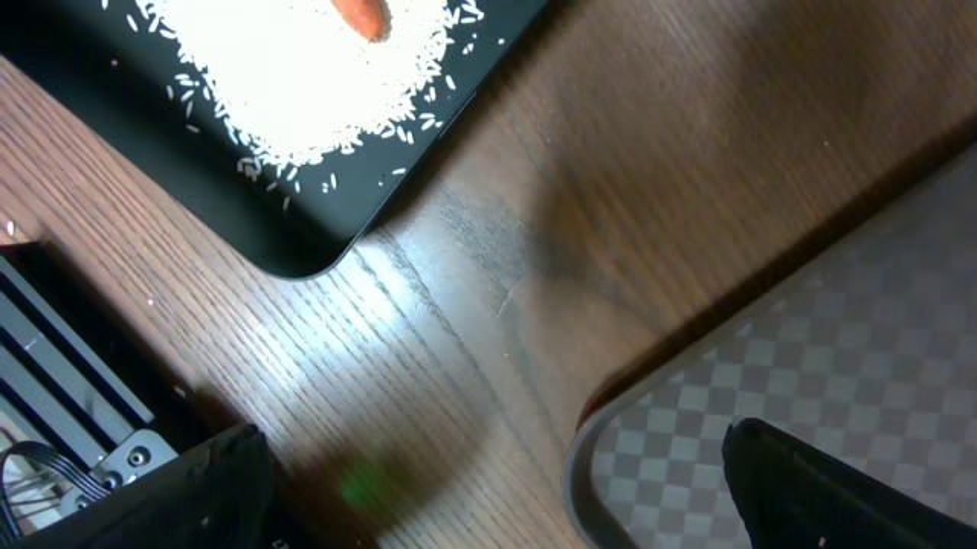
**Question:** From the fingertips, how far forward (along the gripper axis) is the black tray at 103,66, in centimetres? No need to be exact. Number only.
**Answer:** 16

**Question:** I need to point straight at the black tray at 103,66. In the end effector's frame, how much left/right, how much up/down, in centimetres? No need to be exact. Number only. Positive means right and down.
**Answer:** -17, -6

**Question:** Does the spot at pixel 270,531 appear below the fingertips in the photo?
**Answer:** yes

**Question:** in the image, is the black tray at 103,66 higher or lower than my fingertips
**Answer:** higher

